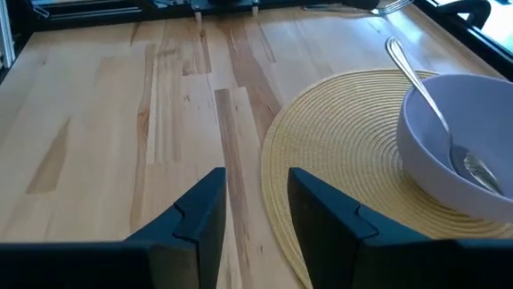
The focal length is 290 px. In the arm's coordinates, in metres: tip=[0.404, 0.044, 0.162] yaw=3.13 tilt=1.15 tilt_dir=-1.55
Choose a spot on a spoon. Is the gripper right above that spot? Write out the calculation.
Spoon: at (431, 102)
Where the gripper would land: below the image
Offset right in the image ≈ 0.170 m
Offset up in the image ≈ 0.147 m
Image right, in the arm's axes = (cos(yaw), sin(yaw)) = (cos(3.13), sin(3.13)) = (-1.000, 0.012)
Image up, in the arm's axes = (-sin(yaw), cos(yaw)) = (-0.012, -1.000)
Move = offset right × image right + offset up × image up = 0.170 × (-1.000, 0.012) + 0.147 × (-0.012, -1.000) = (-0.172, -0.145) m
Goal = tip + move = (0.404, 0.044) + (-0.172, -0.145) = (0.232, -0.101) m
Length of the move = √((-0.172)² + (-0.145)²) = 0.225 m
Lined up (within 0.02 m)? 0.225 ≥ 0.02, so no
